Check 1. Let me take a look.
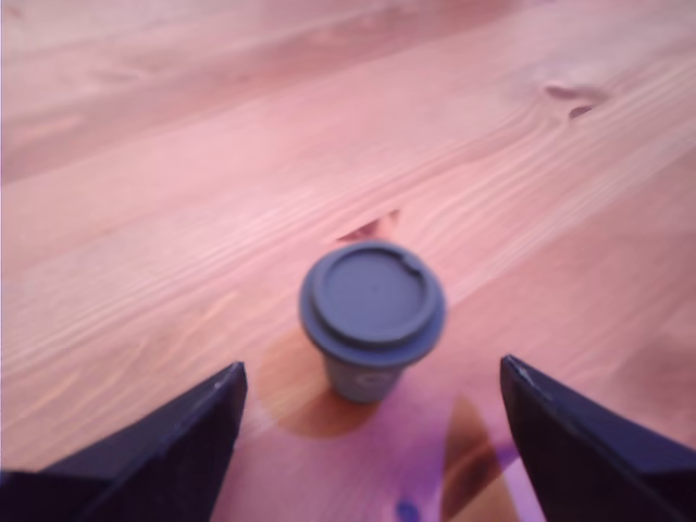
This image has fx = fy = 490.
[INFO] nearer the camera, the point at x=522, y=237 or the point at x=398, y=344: the point at x=398, y=344
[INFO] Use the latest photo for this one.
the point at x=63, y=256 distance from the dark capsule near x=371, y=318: 11.9 cm
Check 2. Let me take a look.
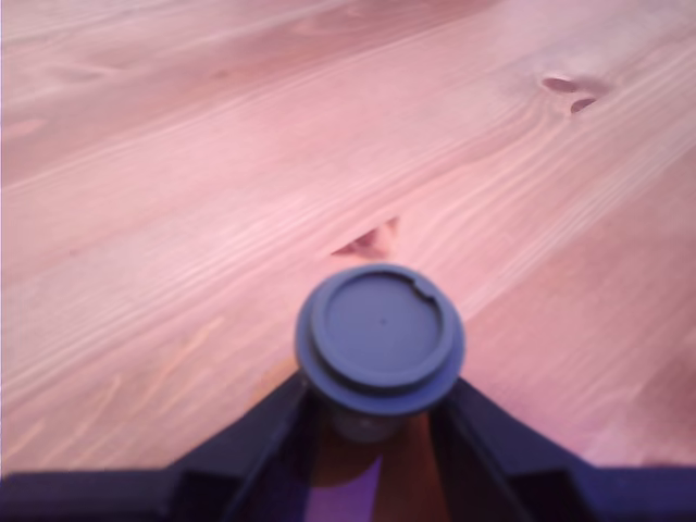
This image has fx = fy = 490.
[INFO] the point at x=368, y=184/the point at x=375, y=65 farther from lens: the point at x=375, y=65
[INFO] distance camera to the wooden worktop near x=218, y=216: 17.1 cm
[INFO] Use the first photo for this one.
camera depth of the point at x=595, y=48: 28.7 cm
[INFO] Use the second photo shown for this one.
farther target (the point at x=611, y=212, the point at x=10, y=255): the point at x=611, y=212
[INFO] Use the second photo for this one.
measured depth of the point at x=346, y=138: 20.3 cm
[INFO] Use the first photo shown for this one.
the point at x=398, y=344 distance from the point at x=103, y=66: 22.4 cm
